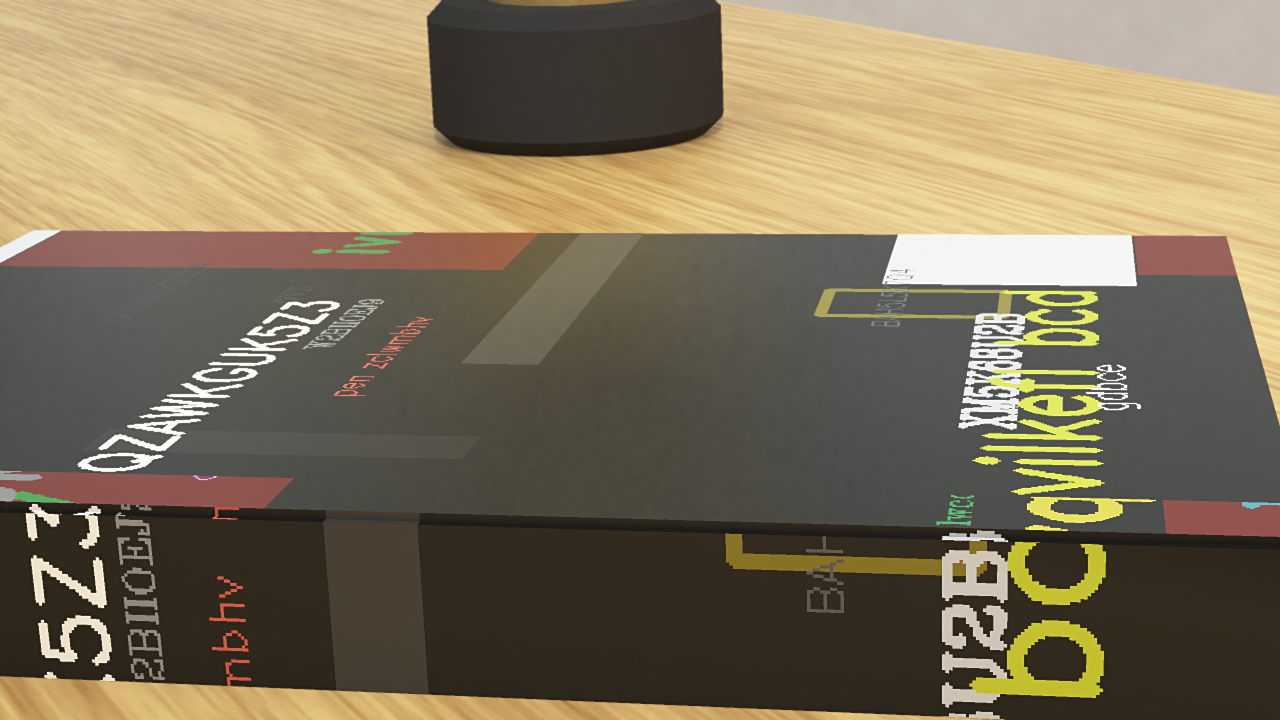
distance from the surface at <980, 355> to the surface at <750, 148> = 26.4 centimetres.
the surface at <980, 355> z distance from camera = 29.6 centimetres.
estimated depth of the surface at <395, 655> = 24.9 centimetres.
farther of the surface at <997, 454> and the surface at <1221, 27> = The surface at <1221, 27>.
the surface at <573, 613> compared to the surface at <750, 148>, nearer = The surface at <573, 613>.
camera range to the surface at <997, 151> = 53.9 centimetres.
